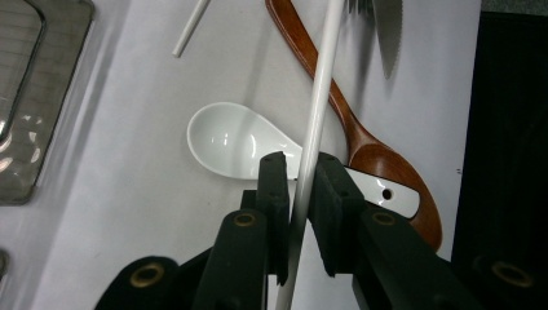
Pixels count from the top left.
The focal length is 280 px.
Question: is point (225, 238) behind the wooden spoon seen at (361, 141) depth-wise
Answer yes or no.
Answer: no

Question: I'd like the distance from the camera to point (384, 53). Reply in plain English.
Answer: I'd estimate 161 millimetres.

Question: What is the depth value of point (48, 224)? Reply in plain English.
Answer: Roughly 178 millimetres from the viewpoint.

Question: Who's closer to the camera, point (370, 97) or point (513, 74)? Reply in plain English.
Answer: Point (370, 97) is the nearer one.

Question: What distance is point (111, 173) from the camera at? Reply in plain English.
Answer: 180 millimetres or so.

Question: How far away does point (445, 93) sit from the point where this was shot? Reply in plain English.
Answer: 171 millimetres, roughly.

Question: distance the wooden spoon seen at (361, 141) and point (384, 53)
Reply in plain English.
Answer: It's about 53 millimetres.

